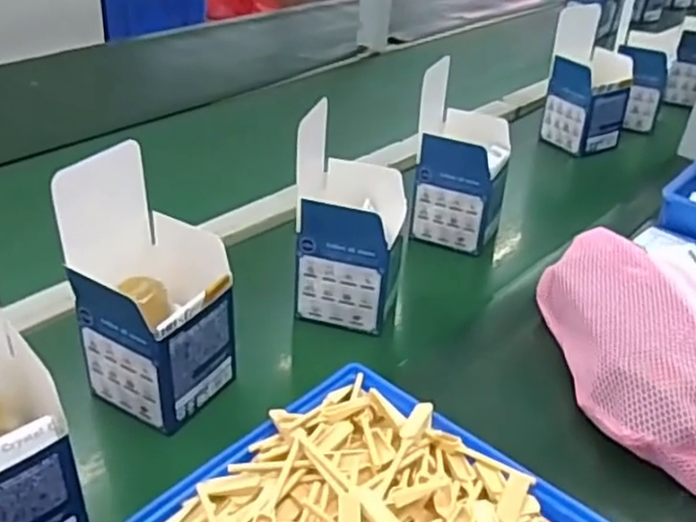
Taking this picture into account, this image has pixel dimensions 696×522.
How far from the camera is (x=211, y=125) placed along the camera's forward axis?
1.214 metres

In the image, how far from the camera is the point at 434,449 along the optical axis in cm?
47.2

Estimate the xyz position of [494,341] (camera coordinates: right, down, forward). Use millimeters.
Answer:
(135, 74, 659)

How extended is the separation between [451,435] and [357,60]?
3.120 feet

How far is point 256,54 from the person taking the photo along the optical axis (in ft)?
4.117

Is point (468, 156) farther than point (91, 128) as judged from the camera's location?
No

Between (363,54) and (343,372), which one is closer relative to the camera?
(343,372)

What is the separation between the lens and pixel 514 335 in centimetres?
65.7

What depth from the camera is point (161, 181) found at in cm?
119.4

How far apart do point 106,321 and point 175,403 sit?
7.6 centimetres

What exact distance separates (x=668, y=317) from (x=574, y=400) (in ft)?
0.320

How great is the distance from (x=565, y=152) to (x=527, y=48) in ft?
1.330

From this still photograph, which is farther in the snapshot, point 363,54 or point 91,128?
point 363,54

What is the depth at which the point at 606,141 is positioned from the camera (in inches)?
40.27

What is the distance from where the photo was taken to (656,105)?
3.487ft

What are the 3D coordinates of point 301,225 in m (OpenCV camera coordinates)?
(-0.039, -0.030, 0.604)

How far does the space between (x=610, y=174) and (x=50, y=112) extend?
87.4 centimetres

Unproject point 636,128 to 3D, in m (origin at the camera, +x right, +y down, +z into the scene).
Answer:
(0.440, -0.202, 1.089)

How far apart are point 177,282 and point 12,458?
0.220 m

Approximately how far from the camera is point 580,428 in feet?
1.791

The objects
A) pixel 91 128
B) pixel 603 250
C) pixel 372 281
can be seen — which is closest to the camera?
pixel 372 281

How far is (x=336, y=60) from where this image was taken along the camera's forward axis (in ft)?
4.204

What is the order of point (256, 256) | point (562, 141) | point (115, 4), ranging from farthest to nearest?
point (115, 4) → point (562, 141) → point (256, 256)
